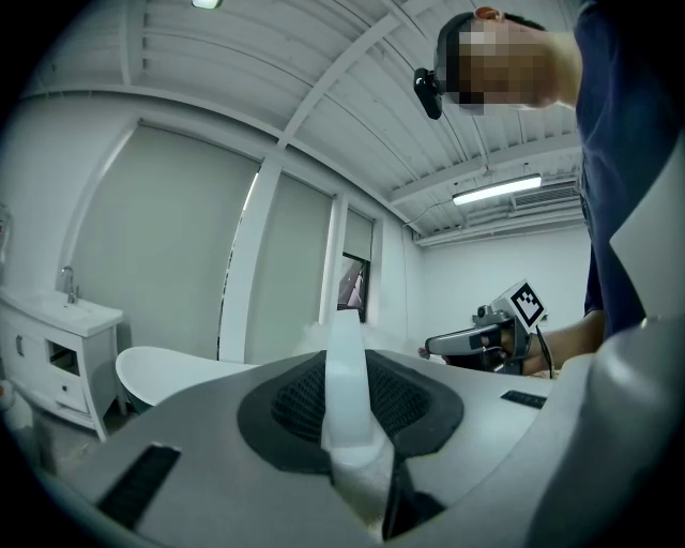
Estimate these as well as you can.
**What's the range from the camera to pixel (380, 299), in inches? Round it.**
Roughly 87 inches

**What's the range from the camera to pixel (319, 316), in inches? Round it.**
Roughly 69 inches

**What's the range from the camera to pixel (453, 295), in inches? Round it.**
Roughly 104 inches

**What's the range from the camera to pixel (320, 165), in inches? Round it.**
Roughly 67 inches

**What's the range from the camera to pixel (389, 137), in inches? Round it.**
Roughly 54 inches

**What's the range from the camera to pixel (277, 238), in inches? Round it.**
Roughly 60 inches

